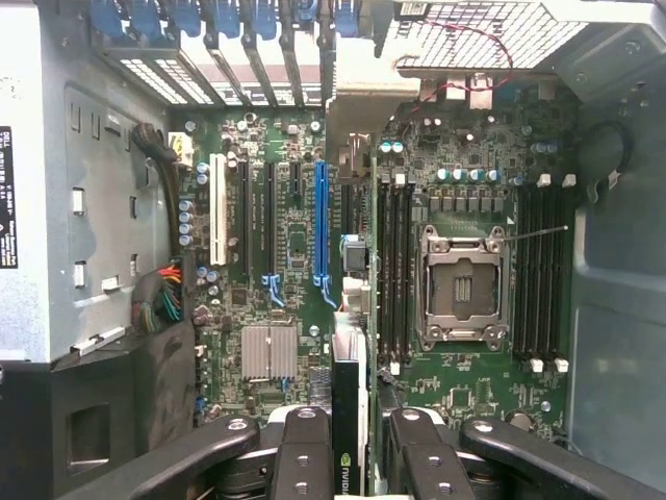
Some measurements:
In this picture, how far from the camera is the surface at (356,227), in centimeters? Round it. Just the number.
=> 33
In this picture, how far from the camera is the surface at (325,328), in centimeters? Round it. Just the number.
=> 34
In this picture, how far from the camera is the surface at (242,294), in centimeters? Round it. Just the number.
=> 33
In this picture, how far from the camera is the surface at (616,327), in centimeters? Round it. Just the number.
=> 29
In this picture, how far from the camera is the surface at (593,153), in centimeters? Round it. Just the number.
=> 31
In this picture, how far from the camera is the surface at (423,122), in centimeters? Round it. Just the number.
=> 32
